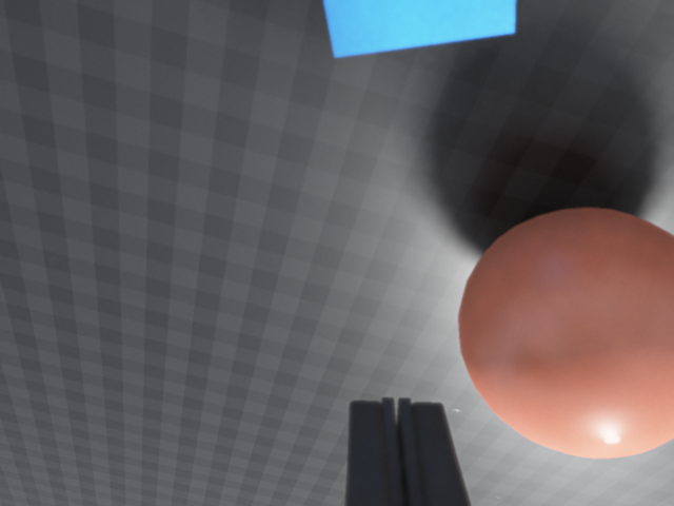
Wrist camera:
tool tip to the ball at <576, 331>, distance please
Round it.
Around 0.04 metres, I'd say.
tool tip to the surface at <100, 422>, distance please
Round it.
Around 0.20 metres, I'd say.
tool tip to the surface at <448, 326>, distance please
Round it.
Around 0.08 metres, I'd say.
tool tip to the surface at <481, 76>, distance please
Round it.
Around 0.08 metres, I'd say.
